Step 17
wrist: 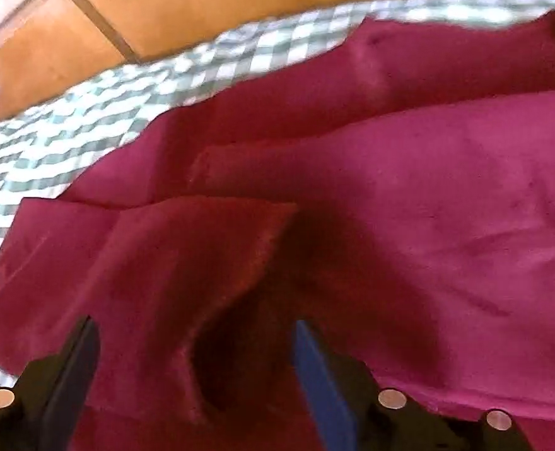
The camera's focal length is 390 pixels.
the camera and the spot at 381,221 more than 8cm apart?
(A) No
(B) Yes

B

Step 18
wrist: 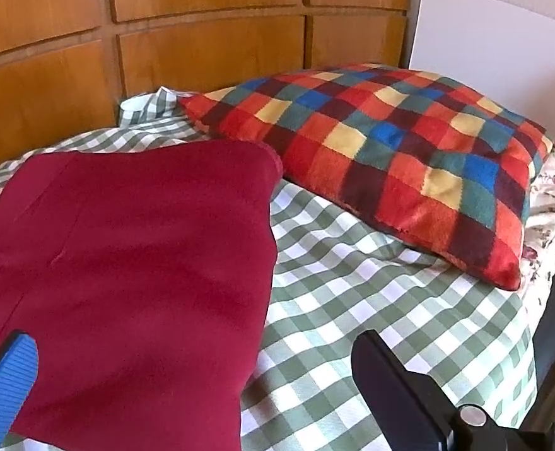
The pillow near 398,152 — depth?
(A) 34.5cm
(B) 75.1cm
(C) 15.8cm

A

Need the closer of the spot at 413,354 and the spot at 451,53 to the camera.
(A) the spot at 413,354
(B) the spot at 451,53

A

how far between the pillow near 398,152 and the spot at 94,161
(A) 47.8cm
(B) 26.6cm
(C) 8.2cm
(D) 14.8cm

B

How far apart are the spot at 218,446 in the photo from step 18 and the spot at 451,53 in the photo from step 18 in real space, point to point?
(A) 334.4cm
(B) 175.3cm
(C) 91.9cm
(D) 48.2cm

C

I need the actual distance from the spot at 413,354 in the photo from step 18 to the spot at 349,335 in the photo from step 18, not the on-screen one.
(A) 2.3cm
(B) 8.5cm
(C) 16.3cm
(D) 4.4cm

D

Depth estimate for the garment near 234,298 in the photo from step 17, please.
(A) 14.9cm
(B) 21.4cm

A

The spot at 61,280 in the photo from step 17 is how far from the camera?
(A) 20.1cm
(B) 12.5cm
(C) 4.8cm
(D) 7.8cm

A

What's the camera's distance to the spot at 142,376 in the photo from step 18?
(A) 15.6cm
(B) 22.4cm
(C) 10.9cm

A

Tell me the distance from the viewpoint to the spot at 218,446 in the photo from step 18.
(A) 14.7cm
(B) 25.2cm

A

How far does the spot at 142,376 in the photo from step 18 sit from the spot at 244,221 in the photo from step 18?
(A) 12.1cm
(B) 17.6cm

A

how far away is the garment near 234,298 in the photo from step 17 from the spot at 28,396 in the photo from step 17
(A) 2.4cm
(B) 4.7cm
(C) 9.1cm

C

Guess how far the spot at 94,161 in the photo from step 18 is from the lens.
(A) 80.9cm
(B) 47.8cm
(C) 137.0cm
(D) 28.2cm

D

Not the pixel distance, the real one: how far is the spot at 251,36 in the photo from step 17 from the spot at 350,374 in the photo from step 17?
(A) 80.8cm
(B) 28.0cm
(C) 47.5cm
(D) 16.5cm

B

